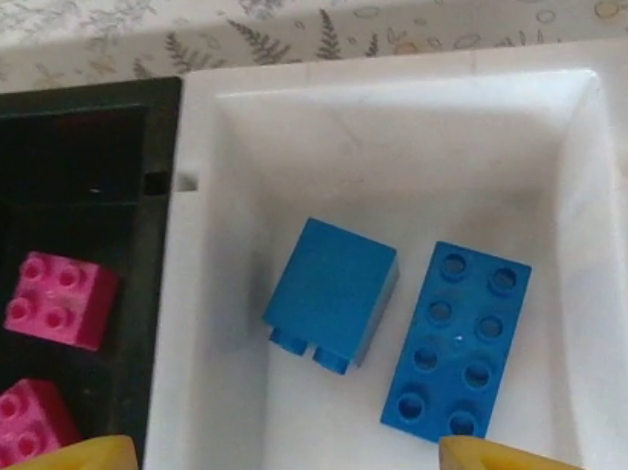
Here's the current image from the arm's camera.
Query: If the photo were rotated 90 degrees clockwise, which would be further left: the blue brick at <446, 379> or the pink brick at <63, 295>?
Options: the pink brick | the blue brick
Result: the blue brick
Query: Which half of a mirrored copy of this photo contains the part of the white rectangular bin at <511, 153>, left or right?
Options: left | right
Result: left
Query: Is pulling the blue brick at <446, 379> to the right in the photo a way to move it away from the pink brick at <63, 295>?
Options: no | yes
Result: yes
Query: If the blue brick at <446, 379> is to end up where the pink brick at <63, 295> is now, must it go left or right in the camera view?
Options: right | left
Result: left
